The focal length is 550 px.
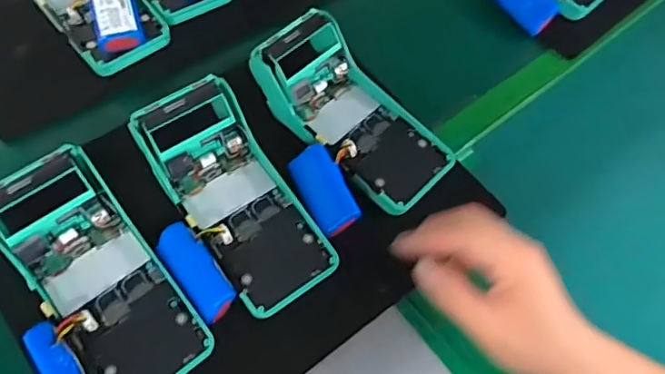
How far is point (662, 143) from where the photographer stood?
928 mm

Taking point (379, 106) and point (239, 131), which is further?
point (379, 106)

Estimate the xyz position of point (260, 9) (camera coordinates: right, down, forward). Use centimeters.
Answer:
(-7.8, -19.1, 59.0)

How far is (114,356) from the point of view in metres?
0.355

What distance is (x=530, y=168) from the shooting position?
108.9 centimetres

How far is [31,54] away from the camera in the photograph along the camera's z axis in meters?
0.480

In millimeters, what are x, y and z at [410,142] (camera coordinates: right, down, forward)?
(64, -37, 450)

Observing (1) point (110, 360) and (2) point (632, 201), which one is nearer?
(1) point (110, 360)

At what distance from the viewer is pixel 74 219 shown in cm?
37.7

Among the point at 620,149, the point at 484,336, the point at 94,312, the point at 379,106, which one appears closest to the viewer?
the point at 484,336

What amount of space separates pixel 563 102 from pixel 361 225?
72.4 centimetres

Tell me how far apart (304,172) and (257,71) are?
88mm

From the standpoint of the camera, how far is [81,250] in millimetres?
391

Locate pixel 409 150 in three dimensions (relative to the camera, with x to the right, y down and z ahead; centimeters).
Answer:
(6.2, -3.0, 44.7)

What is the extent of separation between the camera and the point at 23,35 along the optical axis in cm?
48.7

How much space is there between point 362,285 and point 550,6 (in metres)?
0.331

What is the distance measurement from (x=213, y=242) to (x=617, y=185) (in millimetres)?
878

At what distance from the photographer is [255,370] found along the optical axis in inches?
14.92

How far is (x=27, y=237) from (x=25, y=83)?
17.6 centimetres

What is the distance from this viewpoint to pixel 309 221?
406 mm

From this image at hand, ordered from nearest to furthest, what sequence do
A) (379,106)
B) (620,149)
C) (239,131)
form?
(239,131), (379,106), (620,149)

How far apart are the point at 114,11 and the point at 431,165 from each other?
0.293m

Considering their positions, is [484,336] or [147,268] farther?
[147,268]
